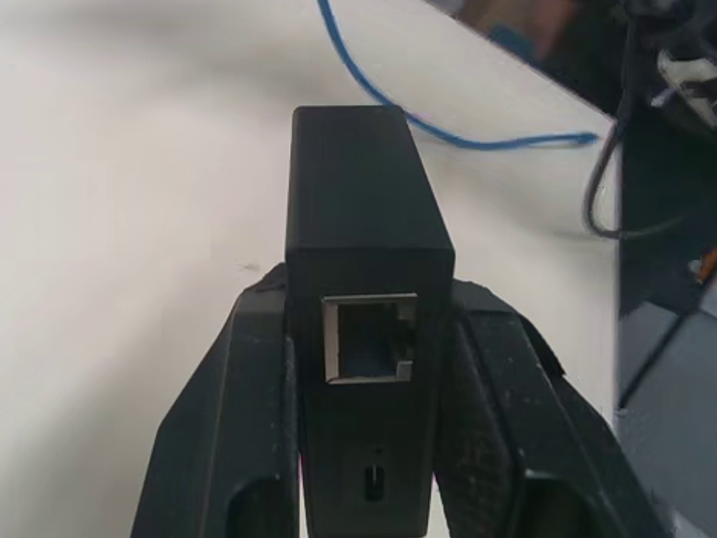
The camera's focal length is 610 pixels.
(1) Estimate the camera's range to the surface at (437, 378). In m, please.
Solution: 0.078 m
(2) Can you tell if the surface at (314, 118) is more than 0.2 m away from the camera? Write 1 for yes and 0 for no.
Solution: 0
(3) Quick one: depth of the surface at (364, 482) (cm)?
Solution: 8.5 cm
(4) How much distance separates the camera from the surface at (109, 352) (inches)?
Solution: 7.4 in
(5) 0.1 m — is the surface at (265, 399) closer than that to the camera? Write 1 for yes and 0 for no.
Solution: 1
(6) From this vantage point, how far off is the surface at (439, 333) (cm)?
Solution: 7.5 cm
